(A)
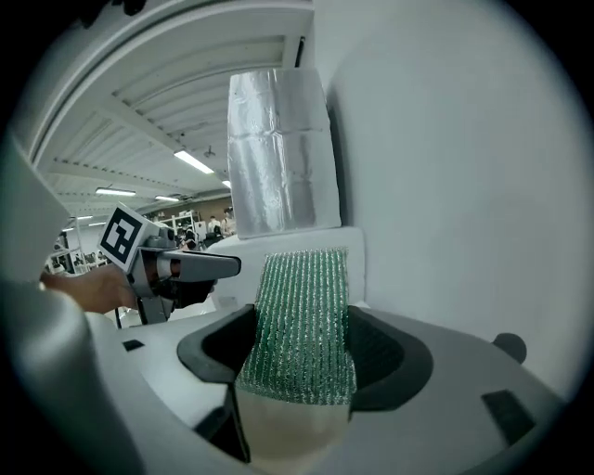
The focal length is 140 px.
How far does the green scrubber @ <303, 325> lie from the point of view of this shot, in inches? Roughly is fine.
3 inches
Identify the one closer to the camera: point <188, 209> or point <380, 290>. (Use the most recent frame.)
Point <380, 290>
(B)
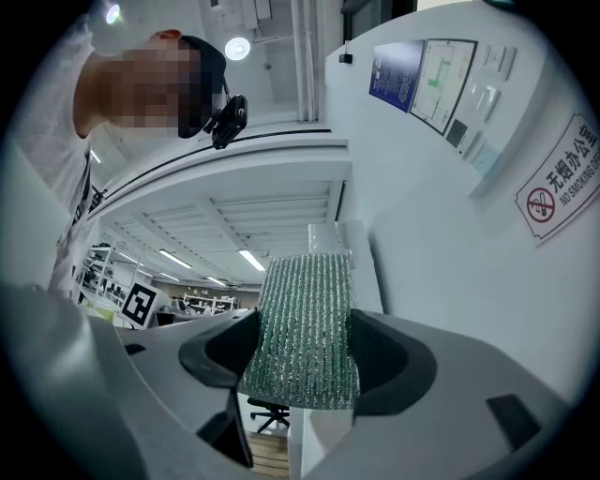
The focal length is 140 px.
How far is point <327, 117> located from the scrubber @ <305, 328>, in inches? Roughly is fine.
127 inches
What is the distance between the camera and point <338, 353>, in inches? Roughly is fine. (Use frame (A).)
3 inches
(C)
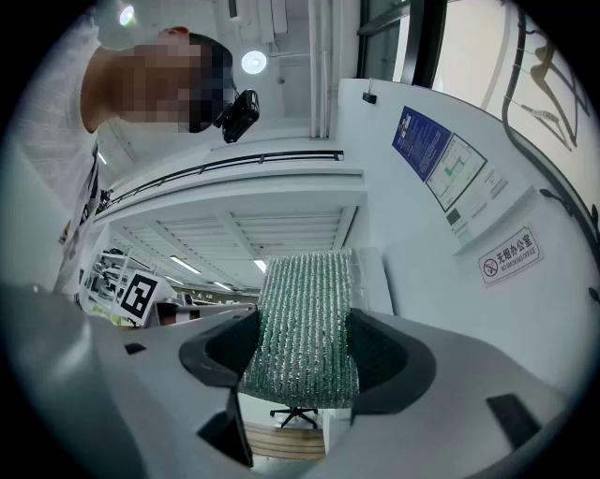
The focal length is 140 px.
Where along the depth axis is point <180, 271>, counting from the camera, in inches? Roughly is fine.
167 inches
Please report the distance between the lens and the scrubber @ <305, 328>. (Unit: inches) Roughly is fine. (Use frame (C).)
3 inches
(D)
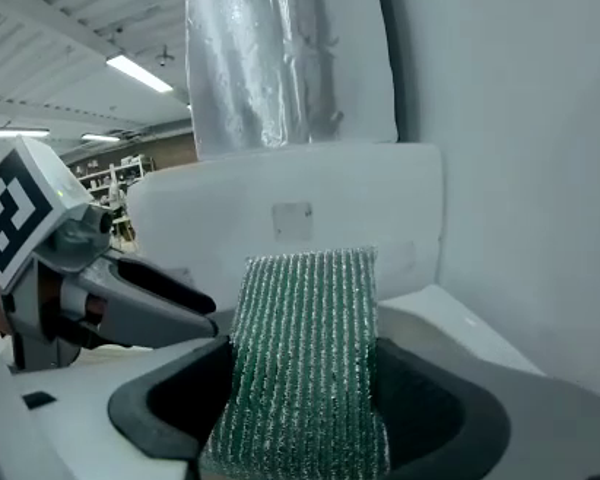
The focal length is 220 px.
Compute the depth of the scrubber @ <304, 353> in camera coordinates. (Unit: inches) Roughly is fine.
4 inches
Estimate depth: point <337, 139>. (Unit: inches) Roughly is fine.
13 inches
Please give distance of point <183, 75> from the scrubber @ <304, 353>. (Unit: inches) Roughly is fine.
140 inches
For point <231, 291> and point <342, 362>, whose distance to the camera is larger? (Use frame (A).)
Point <231, 291>
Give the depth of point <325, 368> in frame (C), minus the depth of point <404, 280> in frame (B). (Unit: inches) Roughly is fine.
-18 inches
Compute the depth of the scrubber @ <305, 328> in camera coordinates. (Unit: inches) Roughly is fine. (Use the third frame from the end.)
3 inches
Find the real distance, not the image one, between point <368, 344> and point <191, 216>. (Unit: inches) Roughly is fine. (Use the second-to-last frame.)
95 inches
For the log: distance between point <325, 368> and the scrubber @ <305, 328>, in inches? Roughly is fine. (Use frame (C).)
1 inch
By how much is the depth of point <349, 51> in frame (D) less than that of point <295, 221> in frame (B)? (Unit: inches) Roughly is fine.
82 inches
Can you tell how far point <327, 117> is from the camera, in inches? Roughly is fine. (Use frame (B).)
86 inches
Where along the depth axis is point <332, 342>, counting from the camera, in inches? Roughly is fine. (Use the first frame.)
3 inches
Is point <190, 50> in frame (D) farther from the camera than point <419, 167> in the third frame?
No
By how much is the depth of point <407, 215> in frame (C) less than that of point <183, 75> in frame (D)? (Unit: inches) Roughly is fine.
60 inches
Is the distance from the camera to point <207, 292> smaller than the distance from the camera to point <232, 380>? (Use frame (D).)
No
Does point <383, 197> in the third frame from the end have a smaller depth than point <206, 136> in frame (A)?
Yes
